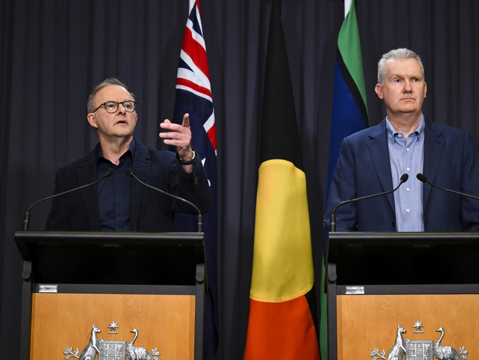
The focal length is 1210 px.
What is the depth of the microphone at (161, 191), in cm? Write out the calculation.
Edges: (129, 171), (202, 231)
Physical size parallel to the image plane ≈ 34.0 cm
Size in pixels = √((202 - 129)² + (231 - 171)²) = 94 px
Distance from the camera = focal length × physical size / size in pixels = 1210 × 34.0 / 94 = 437.7 cm
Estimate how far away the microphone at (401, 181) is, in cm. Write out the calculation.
Edges: (329, 228), (408, 175)
Physical size parallel to the image plane ≈ 34.3 cm
Size in pixels = √((408 - 329)² + (228 - 175)²) = 95 px
Distance from the camera = focal length × physical size / size in pixels = 1210 × 34.3 / 95 = 436.9 cm
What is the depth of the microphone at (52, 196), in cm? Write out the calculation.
Edges: (22, 228), (111, 169)
Physical size parallel to the image plane ≈ 39.4 cm
Size in pixels = √((111 - 22)² + (228 - 169)²) = 107 px
Distance from the camera = focal length × physical size / size in pixels = 1210 × 39.4 / 107 = 445.6 cm
